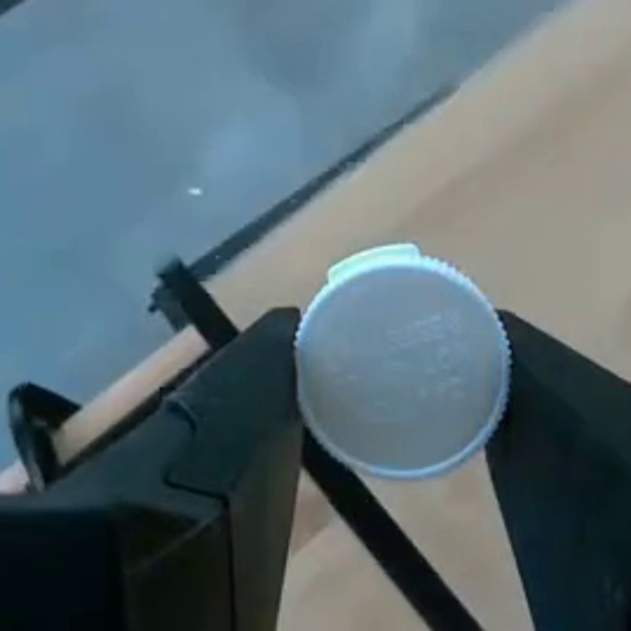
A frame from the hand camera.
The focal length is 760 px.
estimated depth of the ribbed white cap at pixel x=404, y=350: 87 millimeters
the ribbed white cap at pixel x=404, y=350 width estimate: 25 millimeters
